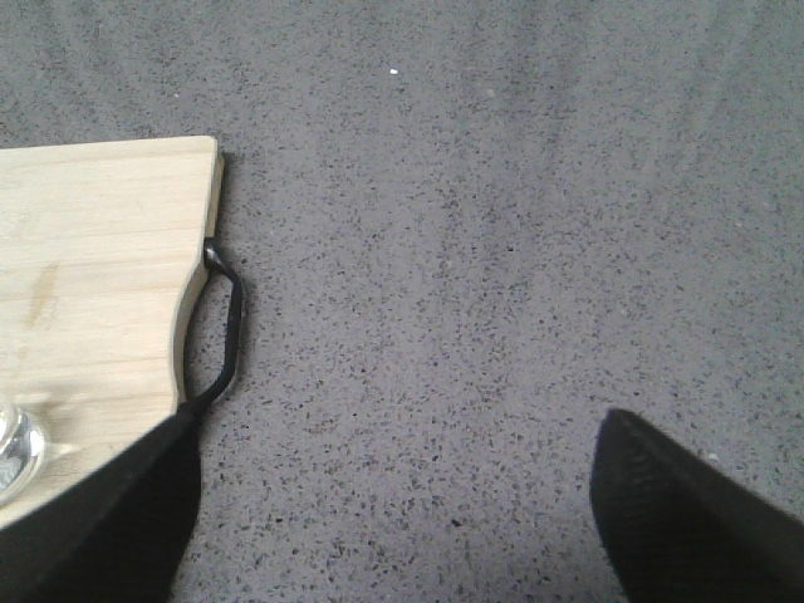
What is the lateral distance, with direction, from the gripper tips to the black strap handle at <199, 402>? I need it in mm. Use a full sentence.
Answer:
To line the gripper up with the black strap handle at <199, 402>, it needs to move 90 mm to the left.
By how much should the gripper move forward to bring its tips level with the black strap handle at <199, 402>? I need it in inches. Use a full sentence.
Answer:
The approach-axis offset between the TCP and the black strap handle at <199, 402> is 5.5 in.
